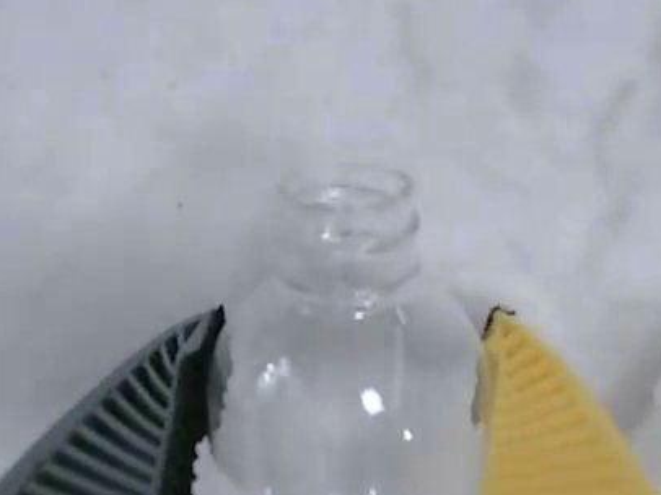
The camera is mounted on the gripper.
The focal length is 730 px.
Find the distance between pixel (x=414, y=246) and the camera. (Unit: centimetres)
approx. 13.3 cm
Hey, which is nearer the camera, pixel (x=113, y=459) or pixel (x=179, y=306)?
pixel (x=113, y=459)
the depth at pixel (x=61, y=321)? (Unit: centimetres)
approx. 13.6 cm
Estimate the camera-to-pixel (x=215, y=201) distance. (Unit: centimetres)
approx. 12.8 cm
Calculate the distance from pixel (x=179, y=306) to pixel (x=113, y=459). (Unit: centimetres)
approx. 3.6 cm
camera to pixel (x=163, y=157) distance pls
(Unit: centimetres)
approx. 12.4 cm
